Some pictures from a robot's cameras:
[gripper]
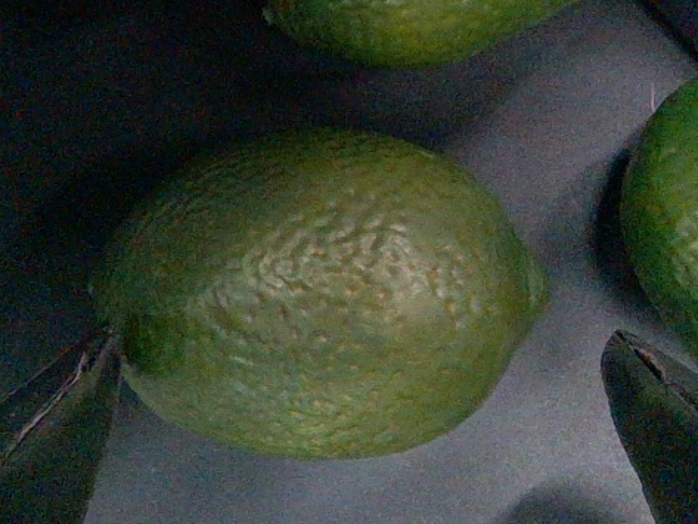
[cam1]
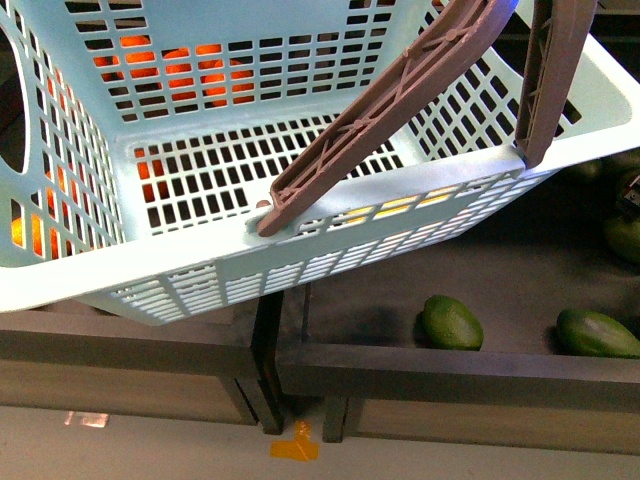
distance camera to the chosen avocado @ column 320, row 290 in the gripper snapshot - 92 mm.
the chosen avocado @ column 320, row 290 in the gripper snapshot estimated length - 89 mm.
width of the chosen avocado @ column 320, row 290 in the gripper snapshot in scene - 59 mm.
